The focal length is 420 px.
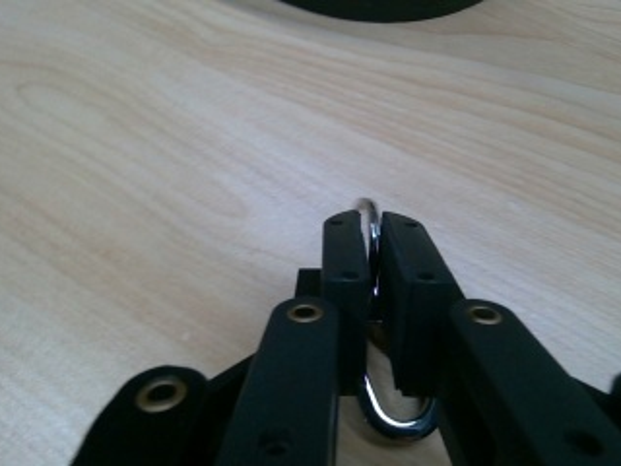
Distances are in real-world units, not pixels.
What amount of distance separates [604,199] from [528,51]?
0.235 ft

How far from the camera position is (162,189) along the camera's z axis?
140 millimetres

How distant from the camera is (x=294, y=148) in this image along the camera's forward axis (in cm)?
14.6

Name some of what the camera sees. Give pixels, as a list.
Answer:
- thin metal ring [396, 414]

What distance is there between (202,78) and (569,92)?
14.1 cm

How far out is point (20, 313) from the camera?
0.122 m

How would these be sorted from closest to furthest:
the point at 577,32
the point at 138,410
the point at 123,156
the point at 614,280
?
the point at 138,410, the point at 614,280, the point at 123,156, the point at 577,32

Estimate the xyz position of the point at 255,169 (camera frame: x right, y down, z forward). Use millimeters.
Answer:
(-18, -21, 143)

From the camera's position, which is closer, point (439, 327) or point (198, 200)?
point (439, 327)

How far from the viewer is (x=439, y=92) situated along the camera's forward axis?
0.158 meters

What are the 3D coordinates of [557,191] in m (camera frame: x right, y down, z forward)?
(0.083, -0.014, 0.136)

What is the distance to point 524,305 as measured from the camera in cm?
11.9

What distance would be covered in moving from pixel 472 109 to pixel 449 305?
10.4 cm

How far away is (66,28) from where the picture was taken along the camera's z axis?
178mm

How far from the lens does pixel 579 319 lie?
0.381 feet

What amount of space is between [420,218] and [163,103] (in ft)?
0.333

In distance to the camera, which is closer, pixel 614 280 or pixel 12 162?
pixel 614 280

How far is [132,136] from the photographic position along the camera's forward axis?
15.1 centimetres
